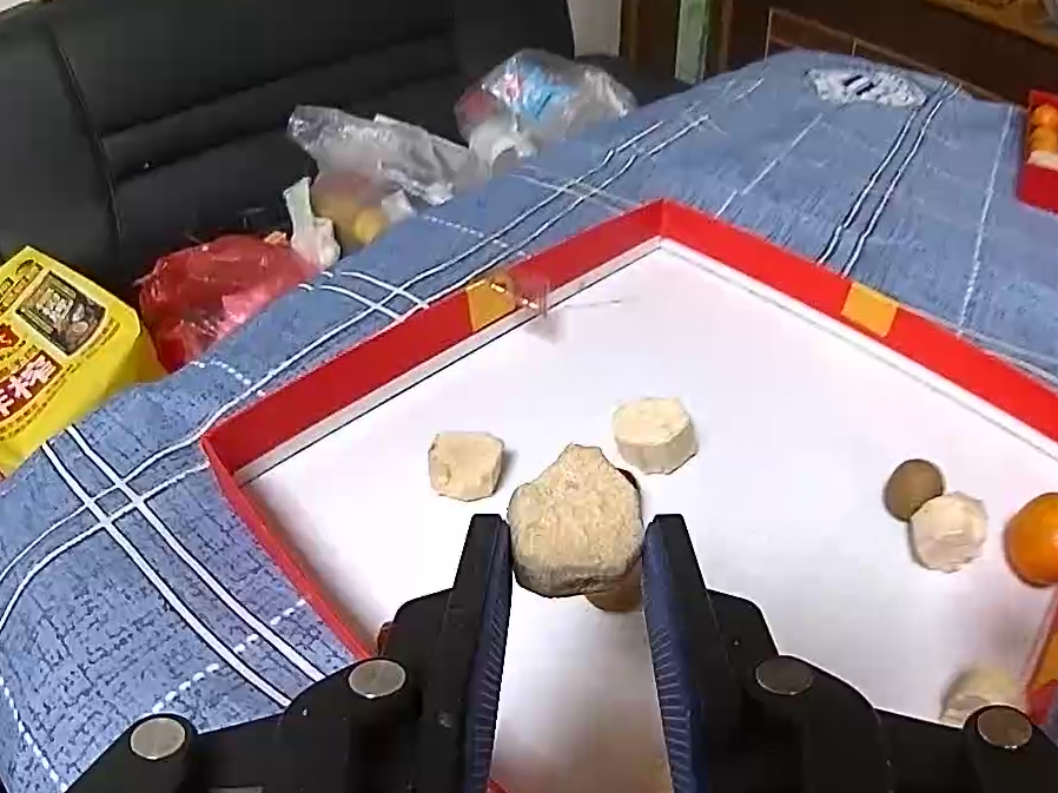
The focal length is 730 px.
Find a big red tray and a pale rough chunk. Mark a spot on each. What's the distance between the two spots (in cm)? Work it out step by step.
Big red tray: pixel (970, 350), depth ≈ 28.6 cm
Pale rough chunk: pixel (573, 536), depth ≈ 11.8 cm
Difference across the image ≈ 18.2 cm
Depth difference = 28.6 - 11.8 = 16.8 cm
Distance = sqrt(difference across the image^2 + depth difference^2) = sqrt(18.2^2 + 16.8^2) = 24.8 cm
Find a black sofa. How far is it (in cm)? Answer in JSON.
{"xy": [25, 154], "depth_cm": 77.4}
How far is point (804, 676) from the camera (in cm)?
7.7
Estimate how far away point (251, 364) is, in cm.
28.5
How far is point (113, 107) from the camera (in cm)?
84.4
